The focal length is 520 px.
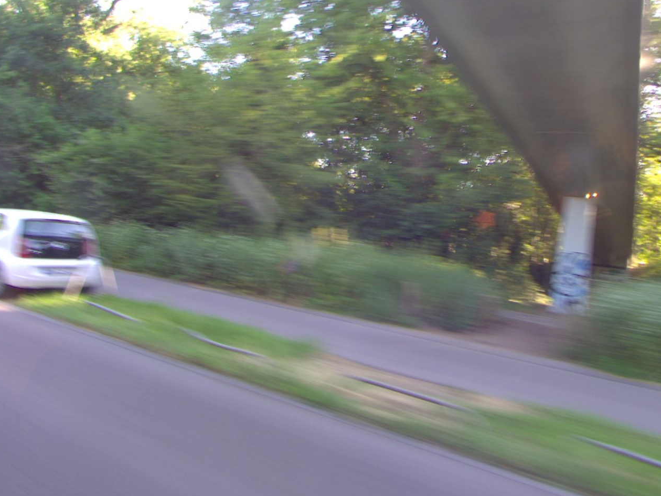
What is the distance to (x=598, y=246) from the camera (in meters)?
34.6

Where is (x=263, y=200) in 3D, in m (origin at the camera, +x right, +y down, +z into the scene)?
(-2.14, -1.48, 16.97)

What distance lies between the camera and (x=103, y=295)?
9995 millimetres

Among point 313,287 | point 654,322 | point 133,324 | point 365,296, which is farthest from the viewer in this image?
point 313,287

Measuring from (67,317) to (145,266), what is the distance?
20.9ft

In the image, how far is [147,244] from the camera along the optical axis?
15516mm

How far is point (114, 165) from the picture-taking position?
1663 cm

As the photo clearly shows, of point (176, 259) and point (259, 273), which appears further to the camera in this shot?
point (176, 259)

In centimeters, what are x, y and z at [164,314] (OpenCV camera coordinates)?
(-269, 104, 862)

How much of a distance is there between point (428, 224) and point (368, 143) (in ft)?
13.8

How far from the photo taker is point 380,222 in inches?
892

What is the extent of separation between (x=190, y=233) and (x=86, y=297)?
492 centimetres

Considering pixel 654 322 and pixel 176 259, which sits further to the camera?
pixel 176 259

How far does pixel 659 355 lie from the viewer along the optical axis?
750 cm

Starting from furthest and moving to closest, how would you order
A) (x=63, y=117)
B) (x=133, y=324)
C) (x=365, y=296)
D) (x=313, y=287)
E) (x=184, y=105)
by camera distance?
1. (x=63, y=117)
2. (x=184, y=105)
3. (x=313, y=287)
4. (x=365, y=296)
5. (x=133, y=324)

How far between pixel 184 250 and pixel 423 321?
6.57 meters

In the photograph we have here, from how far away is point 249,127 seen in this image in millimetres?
13762

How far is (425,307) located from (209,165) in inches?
291

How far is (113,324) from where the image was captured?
7576mm

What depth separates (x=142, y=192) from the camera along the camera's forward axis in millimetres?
17689

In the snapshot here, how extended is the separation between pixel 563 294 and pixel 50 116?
2247 cm

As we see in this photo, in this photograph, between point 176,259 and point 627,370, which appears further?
point 176,259

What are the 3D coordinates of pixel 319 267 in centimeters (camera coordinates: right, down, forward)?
(-22, 41, 1141)
